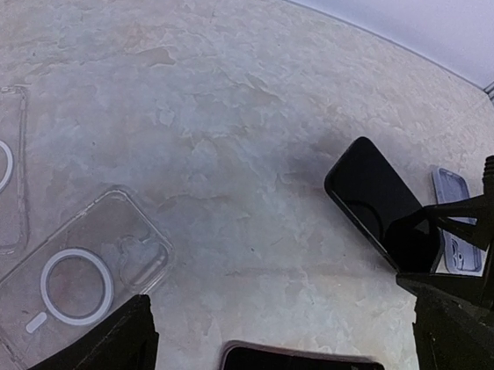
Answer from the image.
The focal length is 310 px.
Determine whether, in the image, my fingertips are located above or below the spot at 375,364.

above

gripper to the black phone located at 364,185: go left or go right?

right

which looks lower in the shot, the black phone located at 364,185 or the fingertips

the fingertips

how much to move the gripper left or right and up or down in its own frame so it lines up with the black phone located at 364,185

right: 6.8 centimeters; down: 4.1 centimeters

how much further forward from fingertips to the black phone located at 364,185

14.9 centimeters

